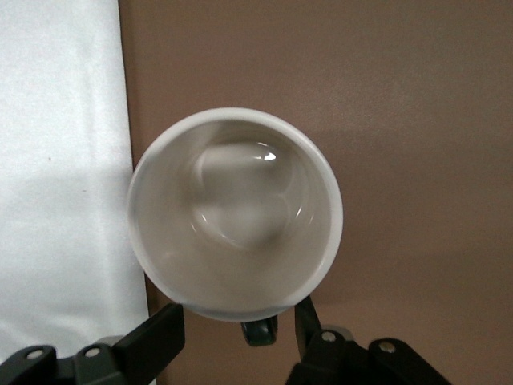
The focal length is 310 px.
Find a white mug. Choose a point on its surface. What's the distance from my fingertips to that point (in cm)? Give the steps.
Where the fingertips would meet: at (238, 306), depth: about 16.4 cm
White mug: at (236, 202), depth: about 20.5 cm
Forward = object depth - fingertip depth = 20.5 - 16.4 = 4.1 cm
Right of the fingertips: about -0.4 cm
Down from the fingertips: about -5.4 cm
Straight-line distance = sqrt(forward^2 + right^2 + down^2) = sqrt(4.1^2 + (-0.4)^2 + (-5.4)^2) = 6.8 cm
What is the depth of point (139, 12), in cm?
20.5
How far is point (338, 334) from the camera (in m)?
0.11
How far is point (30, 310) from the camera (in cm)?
24.4
